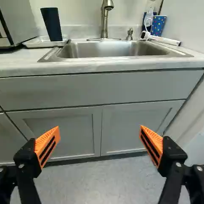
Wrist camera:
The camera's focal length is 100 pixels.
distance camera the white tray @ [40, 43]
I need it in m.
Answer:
0.547m.
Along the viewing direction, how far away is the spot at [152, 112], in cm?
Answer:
61.3cm.
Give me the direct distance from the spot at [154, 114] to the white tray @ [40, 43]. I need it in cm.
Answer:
76.2cm.
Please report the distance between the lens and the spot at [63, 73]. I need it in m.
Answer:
0.376m.
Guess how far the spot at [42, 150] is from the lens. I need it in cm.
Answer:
12.3cm.
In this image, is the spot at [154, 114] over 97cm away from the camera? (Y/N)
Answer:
N.
